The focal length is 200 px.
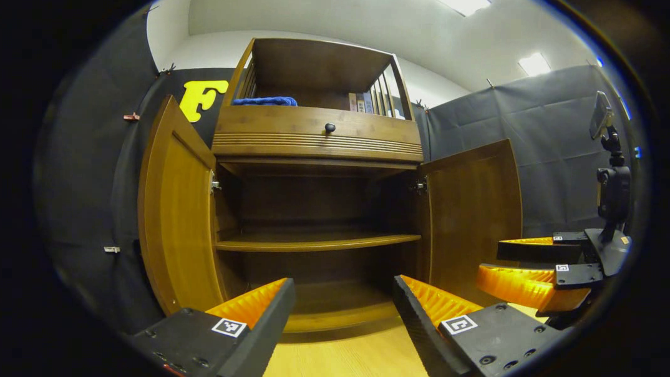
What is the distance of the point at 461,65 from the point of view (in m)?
1.568

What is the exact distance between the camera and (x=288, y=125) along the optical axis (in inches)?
16.89

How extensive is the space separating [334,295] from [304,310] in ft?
0.513

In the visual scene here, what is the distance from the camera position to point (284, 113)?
43.2 cm

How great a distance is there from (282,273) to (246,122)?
639mm

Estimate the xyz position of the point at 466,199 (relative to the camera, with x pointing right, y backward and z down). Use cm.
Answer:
(27.5, -35.4, 2.7)

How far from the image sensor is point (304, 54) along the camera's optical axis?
599mm

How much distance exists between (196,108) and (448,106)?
4.988 ft

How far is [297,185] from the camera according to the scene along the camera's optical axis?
731 mm

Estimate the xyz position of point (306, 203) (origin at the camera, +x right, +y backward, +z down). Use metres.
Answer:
(-0.105, -0.733, 0.062)

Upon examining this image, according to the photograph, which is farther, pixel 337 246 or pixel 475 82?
pixel 475 82

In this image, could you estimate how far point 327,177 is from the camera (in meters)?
0.749

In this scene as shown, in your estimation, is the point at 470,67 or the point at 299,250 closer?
the point at 299,250

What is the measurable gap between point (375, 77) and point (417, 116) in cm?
66.5

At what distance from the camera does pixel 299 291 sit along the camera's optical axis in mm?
681

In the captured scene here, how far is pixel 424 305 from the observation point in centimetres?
8.7

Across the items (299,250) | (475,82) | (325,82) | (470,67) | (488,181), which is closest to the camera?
(488,181)

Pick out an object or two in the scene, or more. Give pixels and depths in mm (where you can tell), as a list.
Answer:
- small square marker [229, 326]
- shoe cabinet [316, 208]: 738 mm
